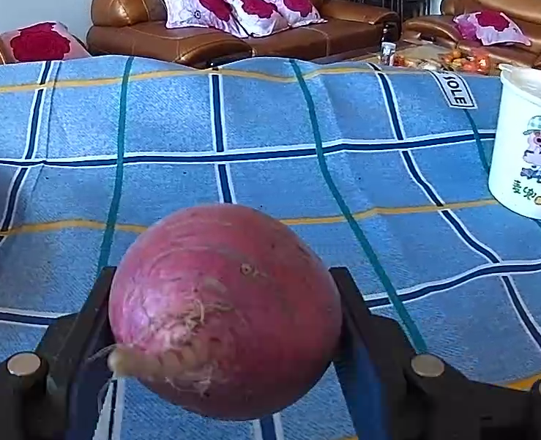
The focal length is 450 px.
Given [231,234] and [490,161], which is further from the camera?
[490,161]

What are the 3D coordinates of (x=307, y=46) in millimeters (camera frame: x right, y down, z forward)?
(234, -1006, 2494)

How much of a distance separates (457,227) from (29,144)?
0.34 meters

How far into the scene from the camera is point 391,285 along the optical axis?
0.25 m

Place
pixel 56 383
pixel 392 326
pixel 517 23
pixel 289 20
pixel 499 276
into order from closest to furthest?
pixel 56 383 → pixel 392 326 → pixel 499 276 → pixel 289 20 → pixel 517 23

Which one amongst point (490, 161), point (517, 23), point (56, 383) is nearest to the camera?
point (56, 383)

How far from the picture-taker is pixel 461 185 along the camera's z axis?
350 mm

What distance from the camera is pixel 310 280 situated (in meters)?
0.09

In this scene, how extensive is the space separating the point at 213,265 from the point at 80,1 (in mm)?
2756

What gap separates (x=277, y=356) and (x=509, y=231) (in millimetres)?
274

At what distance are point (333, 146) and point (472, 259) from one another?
0.489ft

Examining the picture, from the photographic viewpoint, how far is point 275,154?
352mm

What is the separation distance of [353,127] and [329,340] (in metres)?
0.30

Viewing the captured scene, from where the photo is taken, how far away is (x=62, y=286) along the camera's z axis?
227 mm

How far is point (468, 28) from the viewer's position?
9.464 feet

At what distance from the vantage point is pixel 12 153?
32.5cm

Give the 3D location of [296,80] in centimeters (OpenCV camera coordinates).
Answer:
(2.5, -12.4, 38.8)

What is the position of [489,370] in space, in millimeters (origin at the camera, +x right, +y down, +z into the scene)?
(107, 75, 193)

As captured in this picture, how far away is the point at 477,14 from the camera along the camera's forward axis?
9.550ft

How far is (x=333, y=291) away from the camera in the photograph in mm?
98

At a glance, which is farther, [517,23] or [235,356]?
[517,23]

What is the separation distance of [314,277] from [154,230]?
0.116 ft

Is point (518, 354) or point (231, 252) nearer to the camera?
point (231, 252)
